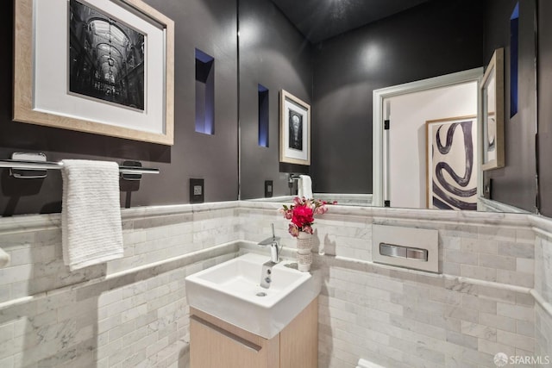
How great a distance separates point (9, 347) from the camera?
760 mm

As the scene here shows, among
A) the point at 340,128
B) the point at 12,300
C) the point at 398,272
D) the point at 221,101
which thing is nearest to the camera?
the point at 12,300

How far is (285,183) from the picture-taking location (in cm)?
144

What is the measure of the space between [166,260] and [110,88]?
33.1 inches

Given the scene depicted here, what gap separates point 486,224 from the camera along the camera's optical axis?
88 cm

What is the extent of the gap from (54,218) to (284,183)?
3.45ft

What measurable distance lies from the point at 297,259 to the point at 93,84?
121 cm

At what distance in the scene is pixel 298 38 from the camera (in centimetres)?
140

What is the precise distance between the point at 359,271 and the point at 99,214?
1141 millimetres

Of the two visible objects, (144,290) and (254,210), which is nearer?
(144,290)

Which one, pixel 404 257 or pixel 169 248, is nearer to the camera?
pixel 404 257

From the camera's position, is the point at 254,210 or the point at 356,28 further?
the point at 254,210

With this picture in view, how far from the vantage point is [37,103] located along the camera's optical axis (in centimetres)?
82

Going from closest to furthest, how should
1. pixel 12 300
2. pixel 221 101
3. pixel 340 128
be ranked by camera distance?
pixel 12 300, pixel 340 128, pixel 221 101

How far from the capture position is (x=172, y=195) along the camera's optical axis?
1.24 meters

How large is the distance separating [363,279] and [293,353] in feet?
1.51

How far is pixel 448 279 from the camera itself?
0.94 metres

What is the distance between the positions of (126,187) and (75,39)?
23.8 inches

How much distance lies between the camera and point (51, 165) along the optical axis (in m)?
0.79

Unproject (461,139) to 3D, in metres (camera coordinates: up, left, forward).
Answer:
(0.18, -0.75, 0.95)

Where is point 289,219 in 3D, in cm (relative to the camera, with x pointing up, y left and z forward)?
(-19, -7, 124)

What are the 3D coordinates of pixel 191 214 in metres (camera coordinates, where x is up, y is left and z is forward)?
(-0.17, 0.47, 1.32)

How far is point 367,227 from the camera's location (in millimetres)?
1115
